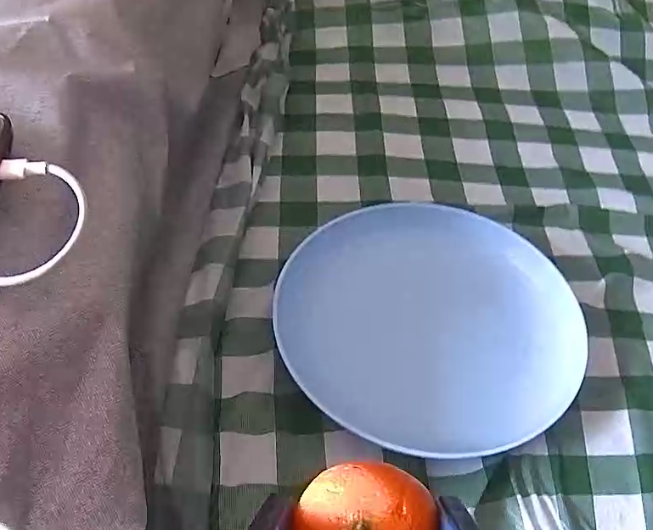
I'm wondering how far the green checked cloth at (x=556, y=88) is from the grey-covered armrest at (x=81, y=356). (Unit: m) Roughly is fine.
0.52 metres

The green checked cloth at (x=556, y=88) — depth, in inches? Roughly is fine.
23 inches

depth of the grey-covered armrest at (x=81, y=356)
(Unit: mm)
260 millimetres

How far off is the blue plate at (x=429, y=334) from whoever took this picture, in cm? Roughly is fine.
39 centimetres

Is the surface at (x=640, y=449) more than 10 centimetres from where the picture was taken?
Yes

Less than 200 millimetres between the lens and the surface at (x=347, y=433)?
No

